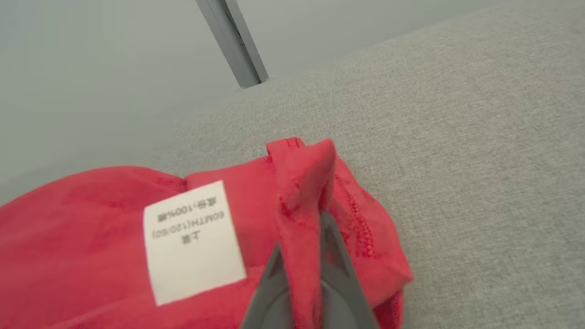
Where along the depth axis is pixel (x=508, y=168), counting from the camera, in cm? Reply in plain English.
About 16.5 cm from the camera.
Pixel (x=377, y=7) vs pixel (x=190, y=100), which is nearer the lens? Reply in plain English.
Pixel (x=377, y=7) is closer to the camera.
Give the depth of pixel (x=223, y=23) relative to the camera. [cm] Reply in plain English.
65.3 cm from the camera.
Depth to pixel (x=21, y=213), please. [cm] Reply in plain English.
I'd say 16.2 cm.
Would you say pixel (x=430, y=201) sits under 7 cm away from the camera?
no
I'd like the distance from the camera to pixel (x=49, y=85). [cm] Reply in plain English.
Pixel (x=49, y=85) sits about 71.4 cm away.
